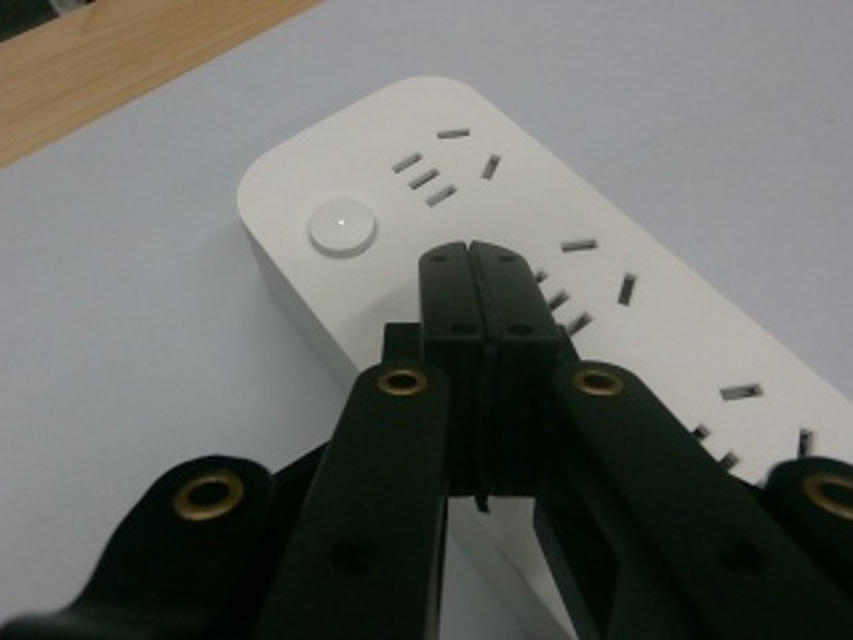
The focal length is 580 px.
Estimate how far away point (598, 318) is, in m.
0.116
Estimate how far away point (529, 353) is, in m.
0.078
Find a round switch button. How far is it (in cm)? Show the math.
Position in the image: (342, 228)
Edge pixels: (310, 229), (374, 229)
Span in the image = 374 - 310 = 64 px
Real span ~ 1.4 cm
Depth = focal length * real span / span in the image = 580 * 1.4 / 64 = 12.7 cm
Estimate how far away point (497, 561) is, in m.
0.092
